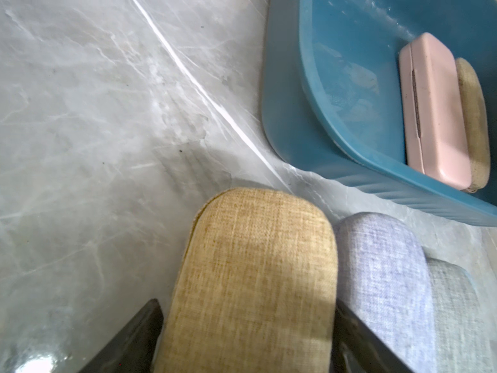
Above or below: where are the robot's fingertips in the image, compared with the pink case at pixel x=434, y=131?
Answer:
below
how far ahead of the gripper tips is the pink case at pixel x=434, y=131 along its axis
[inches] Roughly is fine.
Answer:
6 in
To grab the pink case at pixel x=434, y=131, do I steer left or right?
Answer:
right
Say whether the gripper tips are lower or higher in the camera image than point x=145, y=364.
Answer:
higher
